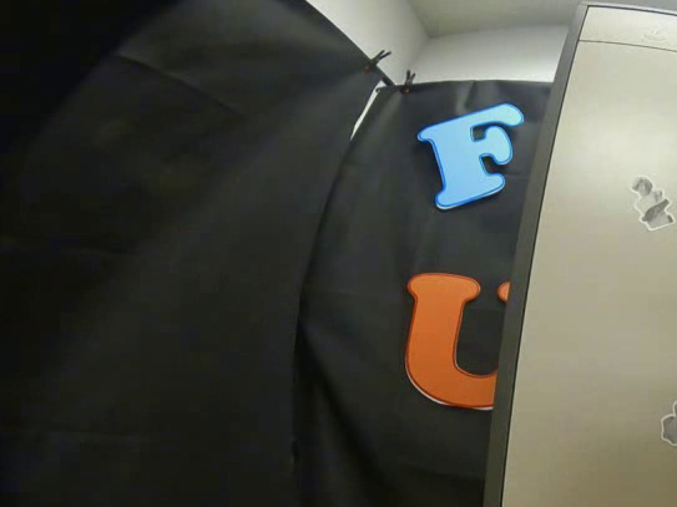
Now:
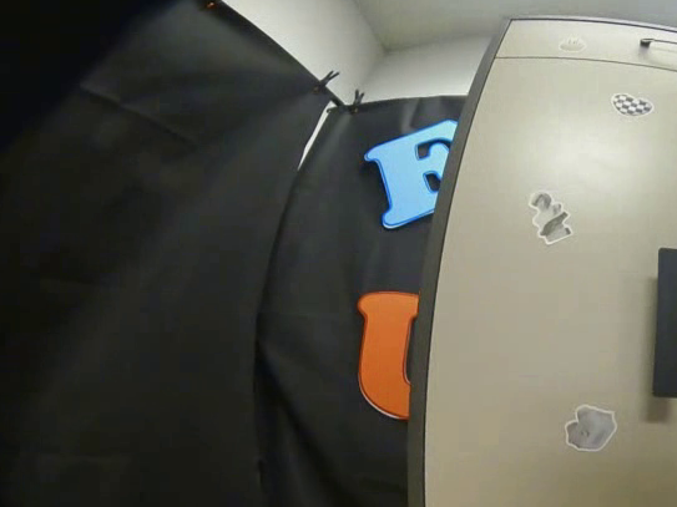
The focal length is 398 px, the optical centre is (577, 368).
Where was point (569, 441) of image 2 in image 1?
[664, 436]
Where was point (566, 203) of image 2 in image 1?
[667, 190]
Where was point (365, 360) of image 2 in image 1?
[414, 344]
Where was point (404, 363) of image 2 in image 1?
[456, 348]
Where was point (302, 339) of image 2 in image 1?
[347, 320]
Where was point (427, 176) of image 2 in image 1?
[482, 158]
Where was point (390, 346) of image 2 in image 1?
[441, 330]
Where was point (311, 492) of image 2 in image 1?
[347, 479]
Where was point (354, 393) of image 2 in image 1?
[400, 377]
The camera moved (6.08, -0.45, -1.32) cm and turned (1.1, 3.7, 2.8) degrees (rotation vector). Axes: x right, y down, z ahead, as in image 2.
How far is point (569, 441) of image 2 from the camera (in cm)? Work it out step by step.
Match in image 1: (664, 436)
Lens distortion: too large to triangulate
Depth by eye ≈ 33.7 cm
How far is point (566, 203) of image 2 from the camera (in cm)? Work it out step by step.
Match in image 1: (667, 190)
Lens distortion: too large to triangulate
Depth by eye ≈ 33.9 cm
